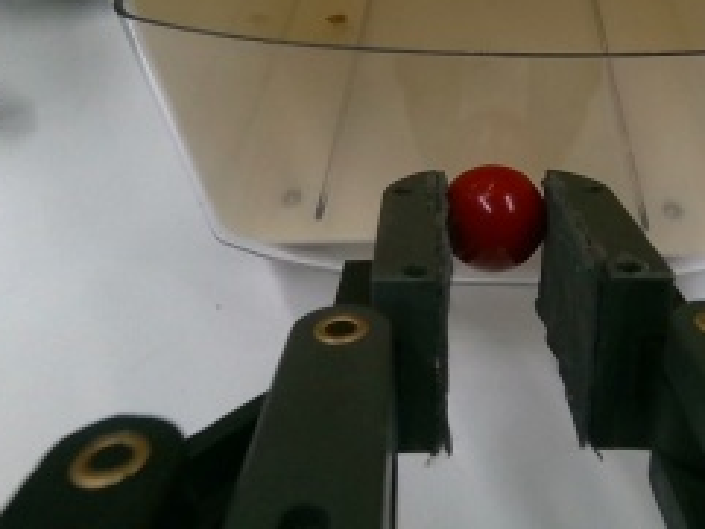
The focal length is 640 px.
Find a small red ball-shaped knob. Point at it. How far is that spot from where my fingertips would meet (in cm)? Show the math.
Where the fingertips would meet: pixel (487, 226), depth ≈ 11.2 cm
Small red ball-shaped knob: pixel (492, 217), depth ≈ 9.5 cm
Ahead = object depth − fingertip depth = 9.5 − 11.2 = -1.7 cm
Right of the fingertips ≈ -0.1 cm
Down from the fingertips ≈ -0.3 cm
Straight-line distance = √(ahead² + right² + down²) = √((-1.7)² + (-0.1)² + (-0.3)²) = 1.7 cm
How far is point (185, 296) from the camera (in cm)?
16.0
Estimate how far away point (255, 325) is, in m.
0.155
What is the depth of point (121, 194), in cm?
18.3
